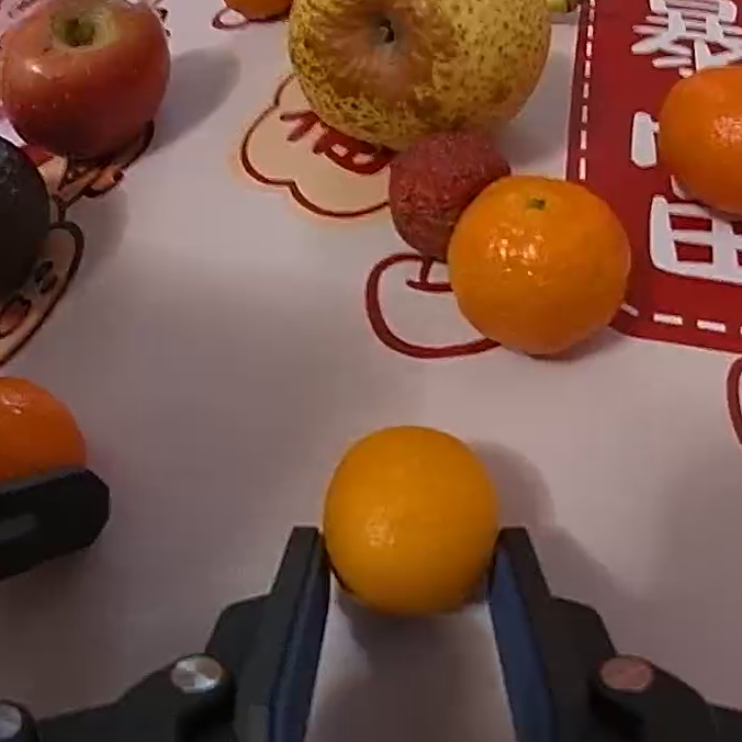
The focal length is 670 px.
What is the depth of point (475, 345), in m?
0.16
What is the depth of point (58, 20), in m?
0.19
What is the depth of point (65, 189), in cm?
22.2
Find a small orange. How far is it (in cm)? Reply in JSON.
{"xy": [411, 516], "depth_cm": 10.6}
